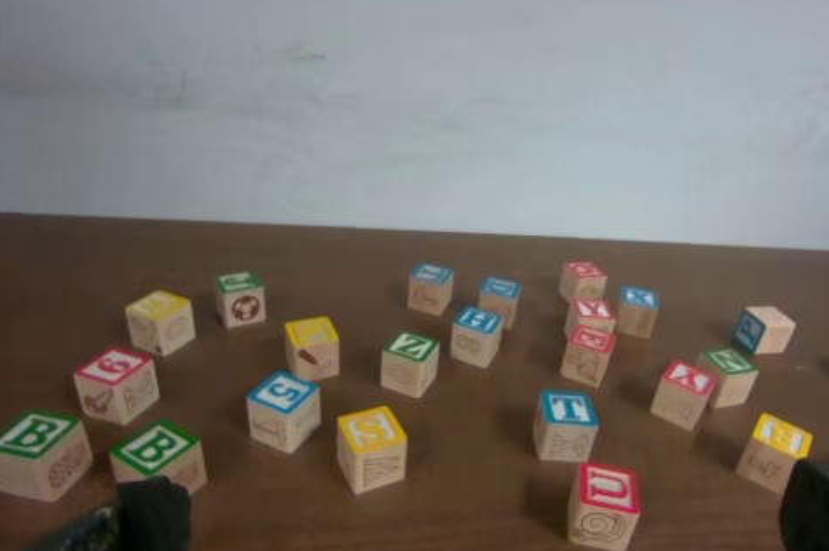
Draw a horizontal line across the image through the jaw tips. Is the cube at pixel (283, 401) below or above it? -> above
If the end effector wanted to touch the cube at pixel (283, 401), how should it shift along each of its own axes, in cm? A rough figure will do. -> left: 10, down: 12 and forward: 19
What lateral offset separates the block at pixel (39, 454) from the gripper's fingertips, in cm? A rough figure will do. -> left: 21
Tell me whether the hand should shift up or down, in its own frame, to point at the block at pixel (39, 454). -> down
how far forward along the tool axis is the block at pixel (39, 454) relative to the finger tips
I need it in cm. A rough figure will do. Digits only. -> 14
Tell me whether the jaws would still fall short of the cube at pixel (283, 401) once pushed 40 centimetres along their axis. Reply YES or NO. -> NO
